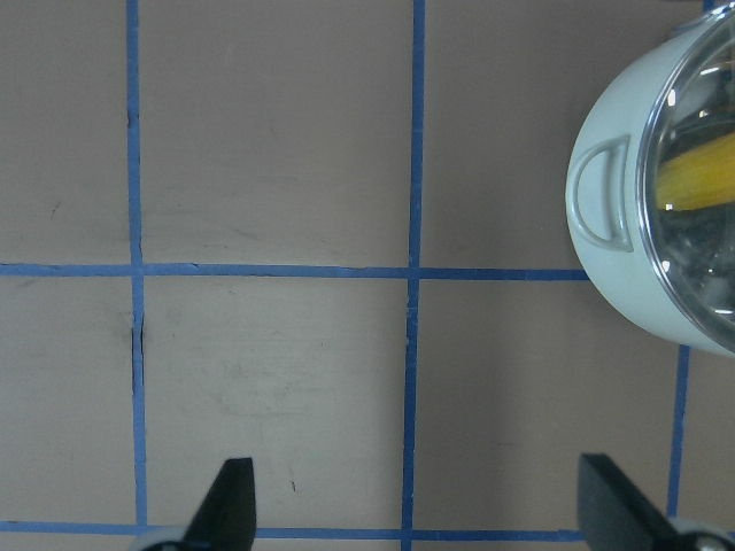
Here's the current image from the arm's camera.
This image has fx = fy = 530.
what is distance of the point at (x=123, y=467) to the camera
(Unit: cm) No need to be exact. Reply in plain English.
The point at (x=123, y=467) appears at a camera distance of 47cm.
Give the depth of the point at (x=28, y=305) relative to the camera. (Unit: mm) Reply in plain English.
Measured from the camera, the point at (x=28, y=305) is 458mm away.
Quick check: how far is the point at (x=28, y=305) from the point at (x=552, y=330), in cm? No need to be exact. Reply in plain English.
Between the point at (x=28, y=305) and the point at (x=552, y=330), the distance is 46cm.
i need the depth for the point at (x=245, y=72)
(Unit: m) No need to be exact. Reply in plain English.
The depth of the point at (x=245, y=72) is 0.44m.
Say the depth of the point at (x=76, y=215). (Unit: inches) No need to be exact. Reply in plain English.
The point at (x=76, y=215) lies at roughly 18in from the camera.
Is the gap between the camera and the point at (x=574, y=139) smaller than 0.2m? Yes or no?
no
